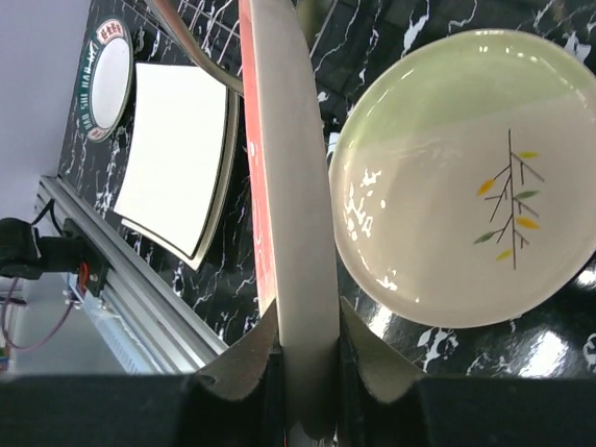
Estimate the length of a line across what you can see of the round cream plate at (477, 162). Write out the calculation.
Physical size ≈ 20.6 cm
Opposite edges: (464, 34), (490, 323)
Apparent size = √((490 - 464)² + (323 - 34)²) = 290 px
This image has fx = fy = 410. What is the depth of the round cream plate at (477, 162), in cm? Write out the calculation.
Depth = focal length × physical size / apparent size = 410 × 20.6 / 290 = 29.1 cm
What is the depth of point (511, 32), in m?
0.269
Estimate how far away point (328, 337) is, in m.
0.097
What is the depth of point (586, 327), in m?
0.249
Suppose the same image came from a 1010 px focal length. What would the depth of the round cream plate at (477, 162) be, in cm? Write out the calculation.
Depth = focal length × physical size / apparent size = 1010 × 20.6 / 290 = 71.7 cm
